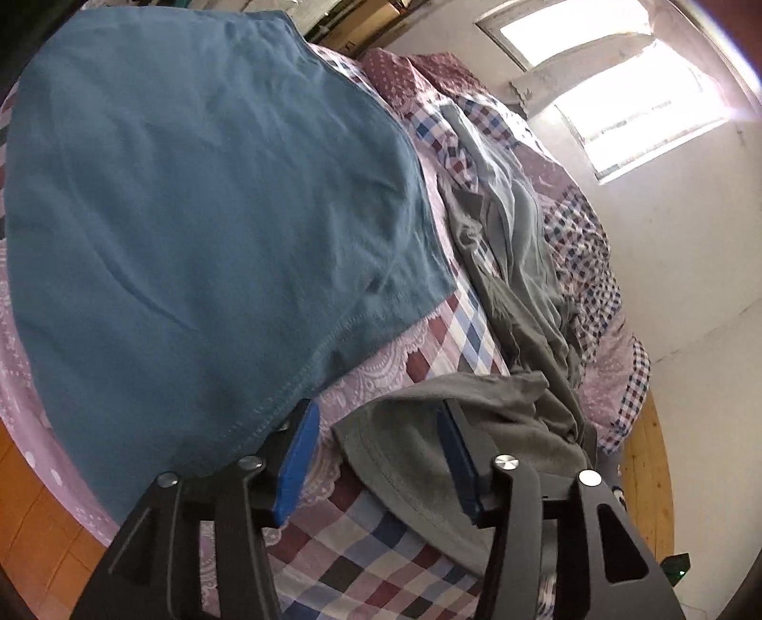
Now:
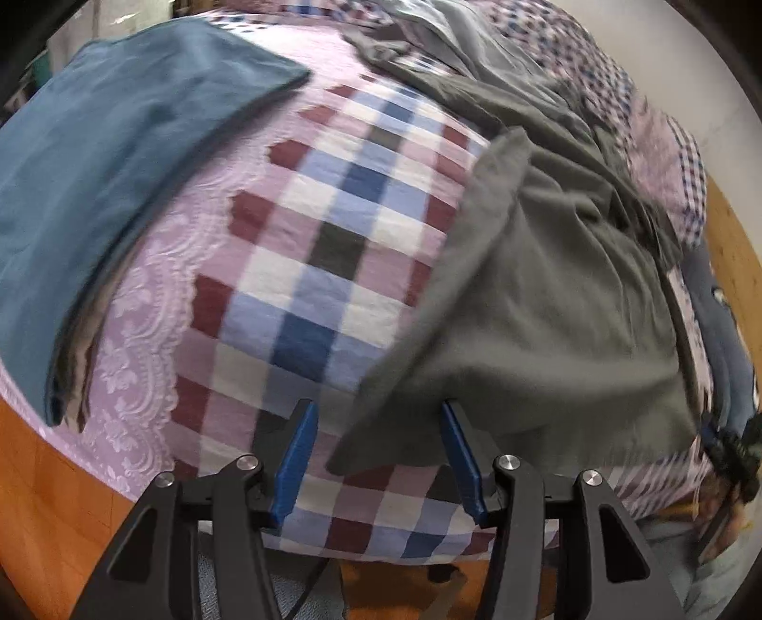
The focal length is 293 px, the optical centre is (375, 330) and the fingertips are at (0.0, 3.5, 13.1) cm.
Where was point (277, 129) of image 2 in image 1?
[416, 334]
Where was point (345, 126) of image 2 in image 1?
[448, 349]
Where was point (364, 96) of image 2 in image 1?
[461, 312]
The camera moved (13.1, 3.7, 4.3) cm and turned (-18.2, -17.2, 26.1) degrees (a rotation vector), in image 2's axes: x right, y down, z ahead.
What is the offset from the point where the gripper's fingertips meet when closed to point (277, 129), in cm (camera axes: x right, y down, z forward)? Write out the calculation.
In image 1: (416, 334)
Lens distortion: too large to triangulate
Depth ≈ 14.1 cm
Right of the camera ≈ -6.0 cm
Down from the camera ≈ -12.3 cm
From the fingertips = (right, down, depth) − fingertips = (-6.0, -12.3, 14.1) − (0.0, 3.5, 13.1) = (-6.0, -15.8, 1.0) cm
If I closed now, would that point be between the fingertips? no
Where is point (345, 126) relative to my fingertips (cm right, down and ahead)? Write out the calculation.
In image 1: (448, 349)
Lens distortion: large, but it mostly cancels out here
Corrected for the turn = (448, 349) rotated by (18.2, 17.2, -26.1) degrees = (534, 189)
Shift in x = 534 − 345 = 189 px
Pixels from centre = 534 − 375 = 159 px
Depth = (focal length × move right − pixels from centre × move ahead) ÷ shift = (293 × 13.1 − 159 × 4.3) ÷ 189 = (3838.3 − 683.7) ÷ 189 = 3154.6 ÷ 189 = 16.7 cm
Right of the camera ≈ -2.1 cm
Down from the camera ≈ -14.2 cm
From the fingertips = (right, down, depth) − fingertips = (-2.1, -14.2, 16.7) − (0.0, 3.5, 13.1) = (-2.1, -17.7, 3.6) cm
If I closed now, would that point be between the fingertips? no
